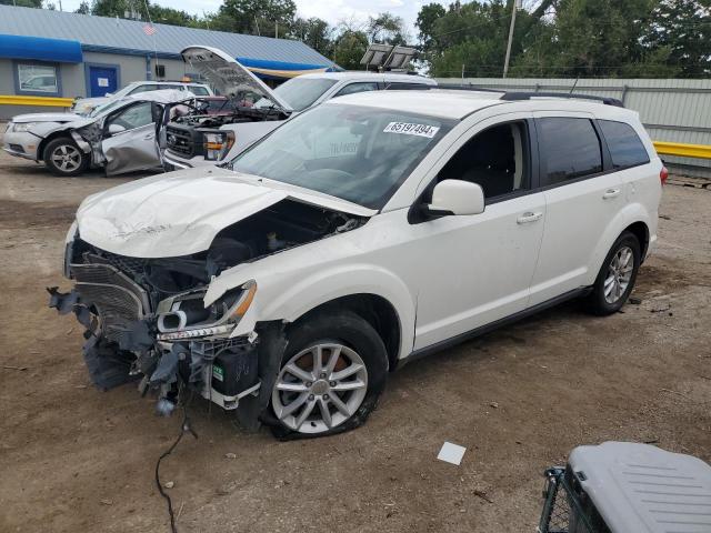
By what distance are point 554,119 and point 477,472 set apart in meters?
2.66

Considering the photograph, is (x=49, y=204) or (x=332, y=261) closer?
(x=332, y=261)

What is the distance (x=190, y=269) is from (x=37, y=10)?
3317cm

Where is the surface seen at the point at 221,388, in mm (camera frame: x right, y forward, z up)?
(-640, 2893, -582)

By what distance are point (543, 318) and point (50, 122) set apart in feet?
33.1

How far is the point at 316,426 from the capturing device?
3377 mm

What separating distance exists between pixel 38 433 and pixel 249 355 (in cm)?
140

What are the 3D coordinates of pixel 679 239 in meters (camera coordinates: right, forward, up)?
(4.68, 8.74, 0.39)

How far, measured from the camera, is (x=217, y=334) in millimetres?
2822

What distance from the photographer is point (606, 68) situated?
133ft

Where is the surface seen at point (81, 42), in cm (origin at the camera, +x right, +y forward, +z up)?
(-1248, 2755, 1020)

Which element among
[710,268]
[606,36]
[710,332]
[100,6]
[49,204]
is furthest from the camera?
[100,6]

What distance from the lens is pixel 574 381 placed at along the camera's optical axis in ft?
14.1

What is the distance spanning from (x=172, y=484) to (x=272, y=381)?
27.6 inches

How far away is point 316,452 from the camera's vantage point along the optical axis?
3.27 meters

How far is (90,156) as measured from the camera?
465 inches

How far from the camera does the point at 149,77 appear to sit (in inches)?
1162

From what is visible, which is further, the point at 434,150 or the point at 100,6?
the point at 100,6

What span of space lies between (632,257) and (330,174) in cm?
320

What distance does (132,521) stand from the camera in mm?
2729

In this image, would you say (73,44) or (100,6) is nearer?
(73,44)

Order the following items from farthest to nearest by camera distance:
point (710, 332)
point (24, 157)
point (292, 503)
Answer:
1. point (24, 157)
2. point (710, 332)
3. point (292, 503)

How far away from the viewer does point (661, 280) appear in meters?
6.73
